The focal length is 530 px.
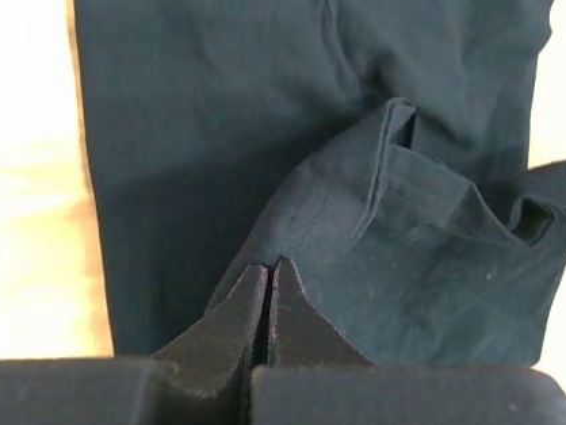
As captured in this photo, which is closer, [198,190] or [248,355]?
[248,355]

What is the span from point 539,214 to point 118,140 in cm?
19.5

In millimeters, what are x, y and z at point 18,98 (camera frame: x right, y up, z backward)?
(-95, 41, -191)

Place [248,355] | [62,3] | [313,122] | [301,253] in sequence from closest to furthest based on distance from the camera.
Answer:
[248,355] < [301,253] < [62,3] < [313,122]

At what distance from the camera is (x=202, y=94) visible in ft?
0.711

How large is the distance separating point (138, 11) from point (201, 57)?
0.029m

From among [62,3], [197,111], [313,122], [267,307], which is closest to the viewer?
[267,307]

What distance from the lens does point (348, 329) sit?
26.2cm

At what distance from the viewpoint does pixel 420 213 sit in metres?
0.247

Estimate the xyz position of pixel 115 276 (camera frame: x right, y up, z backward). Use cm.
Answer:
(-6.9, -2.6, -21.9)

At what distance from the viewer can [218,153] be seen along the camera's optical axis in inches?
8.90

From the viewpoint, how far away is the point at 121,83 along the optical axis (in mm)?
202

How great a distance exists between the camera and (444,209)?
0.246 m

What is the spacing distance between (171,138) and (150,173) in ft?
0.054

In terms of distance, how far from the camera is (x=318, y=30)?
233 millimetres

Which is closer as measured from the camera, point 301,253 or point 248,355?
point 248,355

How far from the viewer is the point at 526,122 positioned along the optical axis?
317 mm

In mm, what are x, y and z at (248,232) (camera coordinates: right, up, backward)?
(-15, -9, -240)

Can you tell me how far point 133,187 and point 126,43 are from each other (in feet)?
0.182

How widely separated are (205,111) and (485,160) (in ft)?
0.564

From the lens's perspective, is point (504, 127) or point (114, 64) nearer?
point (114, 64)

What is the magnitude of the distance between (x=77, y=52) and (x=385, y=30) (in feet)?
0.458

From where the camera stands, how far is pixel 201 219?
0.229 metres
